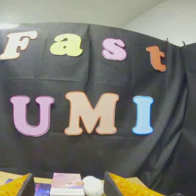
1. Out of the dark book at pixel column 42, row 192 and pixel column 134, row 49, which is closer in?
dark book at pixel column 42, row 192
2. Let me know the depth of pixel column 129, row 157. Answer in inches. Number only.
34.5
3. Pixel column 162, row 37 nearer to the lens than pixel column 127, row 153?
nope
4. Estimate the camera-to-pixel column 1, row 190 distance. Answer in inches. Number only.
2.7
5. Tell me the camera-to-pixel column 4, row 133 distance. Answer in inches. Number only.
29.3
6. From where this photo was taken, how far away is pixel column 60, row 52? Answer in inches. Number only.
36.3
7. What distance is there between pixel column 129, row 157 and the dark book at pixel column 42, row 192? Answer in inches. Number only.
25.3
